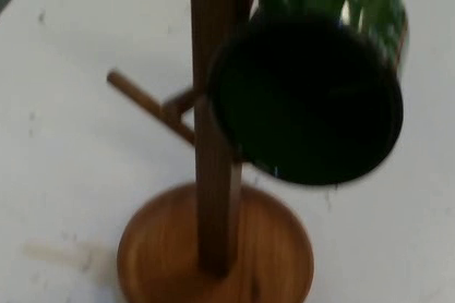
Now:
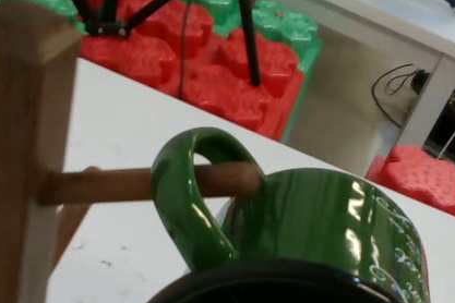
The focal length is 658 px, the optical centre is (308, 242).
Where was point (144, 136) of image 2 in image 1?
out of view
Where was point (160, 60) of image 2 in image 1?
out of view
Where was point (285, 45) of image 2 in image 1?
out of view
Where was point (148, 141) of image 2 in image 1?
out of view
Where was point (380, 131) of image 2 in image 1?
out of view
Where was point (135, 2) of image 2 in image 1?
out of view
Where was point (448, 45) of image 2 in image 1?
out of view
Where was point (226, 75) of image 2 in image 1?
out of view
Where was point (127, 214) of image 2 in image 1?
hidden
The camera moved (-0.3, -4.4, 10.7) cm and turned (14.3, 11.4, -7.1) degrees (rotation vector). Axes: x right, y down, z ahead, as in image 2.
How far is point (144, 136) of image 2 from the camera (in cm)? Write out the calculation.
Same point in image 1: out of view, so can't triangulate
Depth by eye ≈ 69.1 cm
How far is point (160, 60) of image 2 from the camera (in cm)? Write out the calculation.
Same point in image 1: out of view, so can't triangulate
Depth by eye ≈ 94.6 cm
